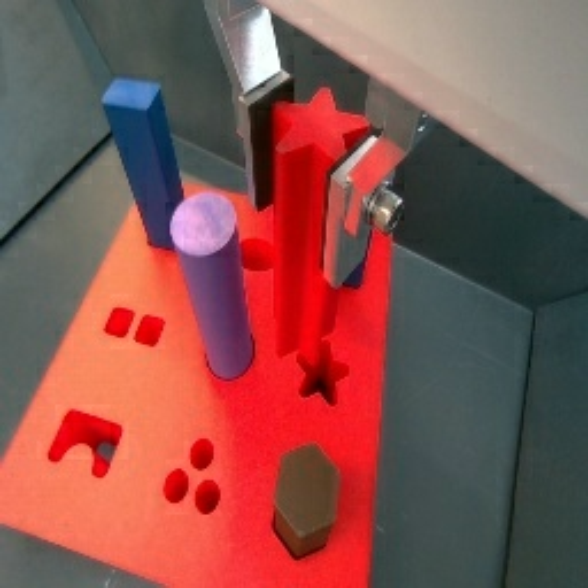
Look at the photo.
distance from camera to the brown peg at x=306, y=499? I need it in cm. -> 16.6 cm
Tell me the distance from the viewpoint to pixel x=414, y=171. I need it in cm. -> 32.6 cm
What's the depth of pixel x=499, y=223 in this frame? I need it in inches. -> 12.2 in
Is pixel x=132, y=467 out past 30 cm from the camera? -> no
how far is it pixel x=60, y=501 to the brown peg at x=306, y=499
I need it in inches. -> 6.0 in
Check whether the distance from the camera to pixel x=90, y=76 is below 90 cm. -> yes
